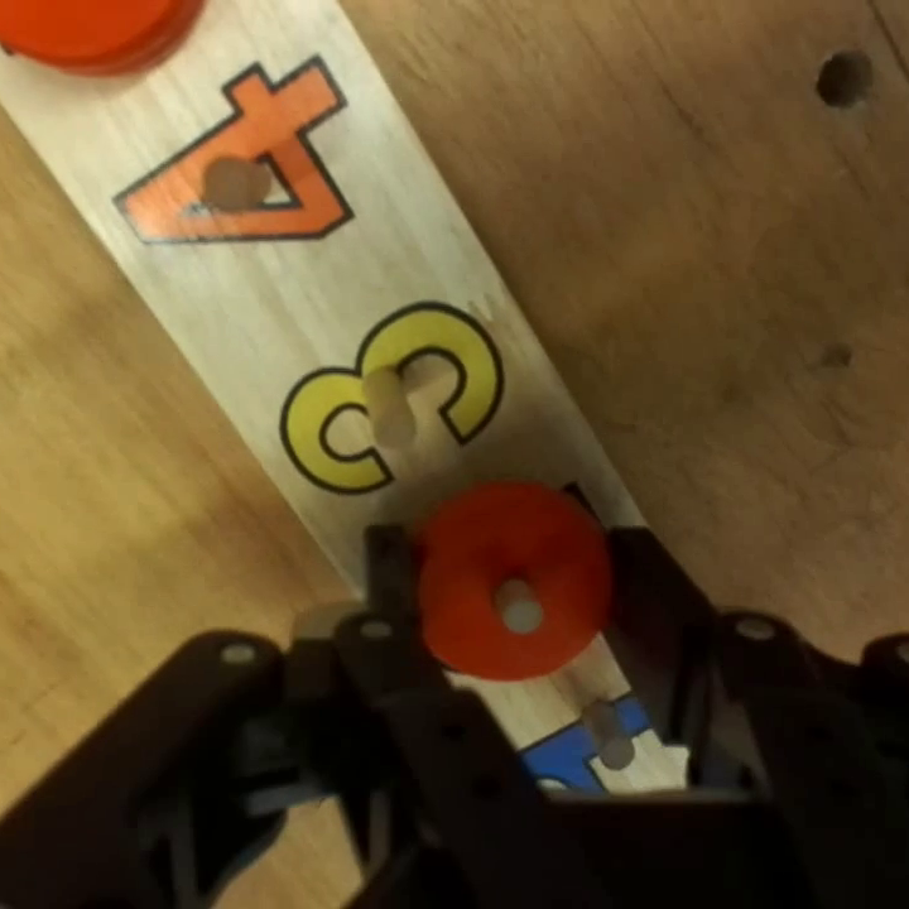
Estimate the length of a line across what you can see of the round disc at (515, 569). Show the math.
Real size ~ 3.5 cm
Edges: (515, 481), (515, 681)
Size in the image = 681 - 481 = 200 px
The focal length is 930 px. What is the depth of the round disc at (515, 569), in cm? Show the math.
Depth = focal length * real size / size in the image = 930 * 3.5 / 200 = 16.3 cm
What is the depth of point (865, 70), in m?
0.160
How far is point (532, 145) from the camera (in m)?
0.163
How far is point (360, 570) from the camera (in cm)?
18.7
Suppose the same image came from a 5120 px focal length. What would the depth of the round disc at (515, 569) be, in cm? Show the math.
Depth = focal length * real size / size in the image = 5120 * 3.5 / 200 = 89.6 cm
